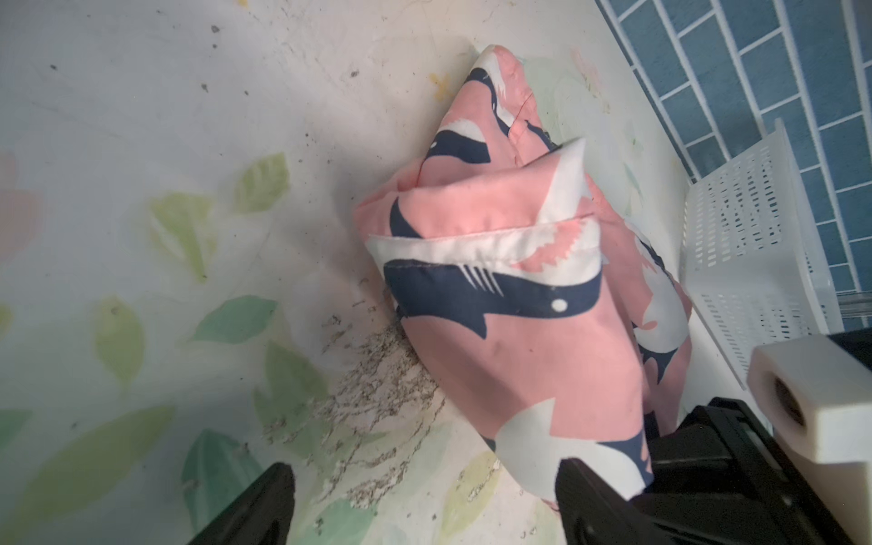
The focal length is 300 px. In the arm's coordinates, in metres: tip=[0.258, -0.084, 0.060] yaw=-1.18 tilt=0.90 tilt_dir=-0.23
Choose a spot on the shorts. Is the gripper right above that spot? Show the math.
Shorts: at (510, 331)
Going straight down, the gripper lands at: (362, 429)
Error right in the image ≈ 0.025 m
Error up in the image ≈ 0.037 m
Image right, in the arm's axes = (cos(yaw), sin(yaw)) = (cos(-1.18), sin(-1.18)) = (0.381, -0.925)
Image up, in the arm's axes = (-sin(yaw), cos(yaw)) = (0.925, 0.381)
Move = error right × image right + error up × image up = 0.025 × (0.381, -0.925) + 0.037 × (0.925, 0.381) = (0.044, -0.009) m
New position = tip + move = (0.258, -0.084) + (0.044, -0.009) = (0.302, -0.093) m
Distance to move = √(0.044² + (-0.009)²) = 0.045 m
Lined up (within 0.02 m)? 0.045 ≥ 0.02, so no
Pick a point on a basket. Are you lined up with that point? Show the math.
Basket: at (755, 245)
Going straight down, the gripper lands at: (362, 429)
Error right in the image ≈ 0.411 m
Error up in the image ≈ 0.140 m
Image right, in the arm's axes = (cos(yaw), sin(yaw)) = (cos(-1.18), sin(-1.18)) = (0.381, -0.925)
Image up, in the arm's axes = (-sin(yaw), cos(yaw)) = (0.925, 0.381)
Move = error right × image right + error up × image up = 0.411 × (0.381, -0.925) + 0.140 × (0.925, 0.381) = (0.286, -0.327) m
New position = tip + move = (0.258, -0.084) + (0.286, -0.327) = (0.544, -0.411) m
Distance to move = √(0.286² + (-0.327)²) = 0.434 m
Lined up (within 0.02 m)? 0.434 ≥ 0.02, so no
